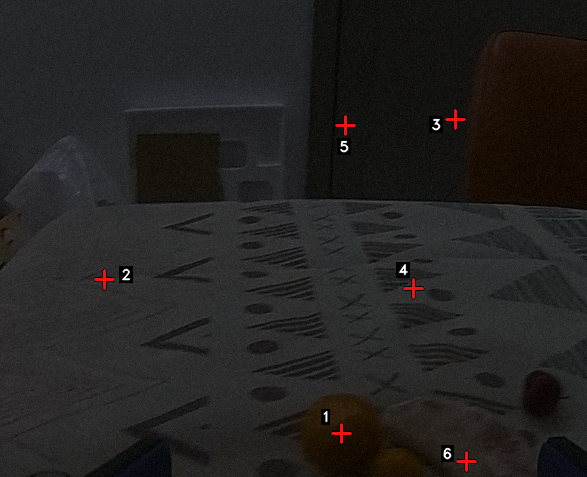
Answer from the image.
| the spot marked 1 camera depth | 25.9 cm |
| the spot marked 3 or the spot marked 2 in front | the spot marked 2 |
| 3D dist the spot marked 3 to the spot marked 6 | 162.3 cm |
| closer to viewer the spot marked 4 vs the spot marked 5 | the spot marked 4 |
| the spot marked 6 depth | 26.2 cm |
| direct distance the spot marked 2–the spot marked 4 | 22.7 cm |
